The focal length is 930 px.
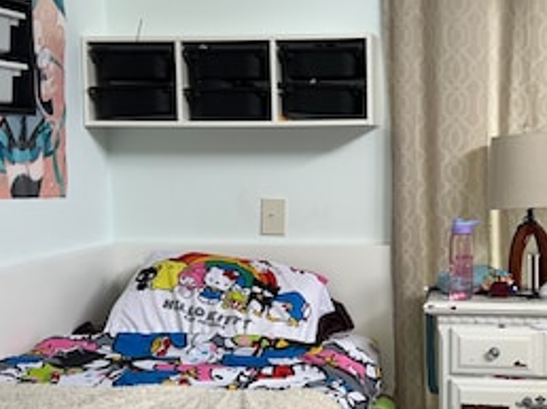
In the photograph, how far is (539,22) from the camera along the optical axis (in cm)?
296

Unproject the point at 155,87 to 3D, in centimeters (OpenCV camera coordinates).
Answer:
(-38, -38, 313)

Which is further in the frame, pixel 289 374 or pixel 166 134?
pixel 166 134

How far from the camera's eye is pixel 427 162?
307 centimetres

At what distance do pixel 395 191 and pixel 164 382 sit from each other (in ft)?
3.57

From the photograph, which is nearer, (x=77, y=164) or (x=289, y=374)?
(x=289, y=374)

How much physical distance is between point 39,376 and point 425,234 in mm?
1303

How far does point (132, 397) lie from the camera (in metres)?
2.16

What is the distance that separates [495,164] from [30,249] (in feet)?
4.64

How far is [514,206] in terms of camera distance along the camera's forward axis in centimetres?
274

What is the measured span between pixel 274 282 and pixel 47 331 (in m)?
0.69

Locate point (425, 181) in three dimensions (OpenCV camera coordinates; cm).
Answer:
(50, -8, 307)

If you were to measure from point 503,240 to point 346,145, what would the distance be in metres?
0.63

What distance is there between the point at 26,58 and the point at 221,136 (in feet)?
3.32

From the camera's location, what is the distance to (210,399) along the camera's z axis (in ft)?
7.06

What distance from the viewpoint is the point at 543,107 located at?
9.74 ft

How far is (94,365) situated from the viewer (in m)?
2.57

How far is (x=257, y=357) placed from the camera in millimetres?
2661

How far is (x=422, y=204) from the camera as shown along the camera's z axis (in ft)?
10.0

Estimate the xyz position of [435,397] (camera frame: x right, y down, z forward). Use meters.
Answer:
(0.54, 0.65, 3.07)

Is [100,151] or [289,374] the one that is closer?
[289,374]
